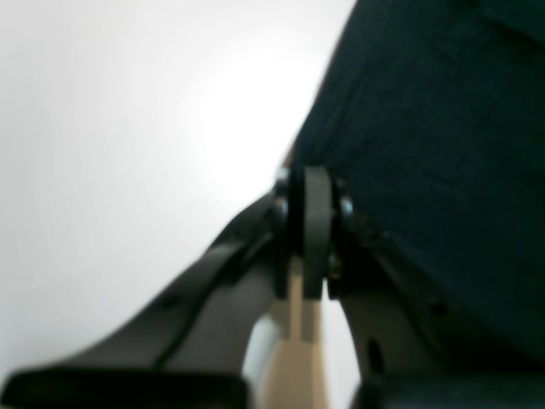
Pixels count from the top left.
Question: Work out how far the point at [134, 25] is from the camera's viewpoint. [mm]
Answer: approx. 121 millimeters

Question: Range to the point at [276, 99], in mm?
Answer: approx. 126 millimeters

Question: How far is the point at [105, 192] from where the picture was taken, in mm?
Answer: approx. 109 millimeters

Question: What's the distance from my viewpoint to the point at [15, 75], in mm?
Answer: approx. 112 millimeters

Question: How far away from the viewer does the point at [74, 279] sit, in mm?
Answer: approx. 104 millimeters

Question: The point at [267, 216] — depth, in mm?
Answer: approx. 96 millimeters

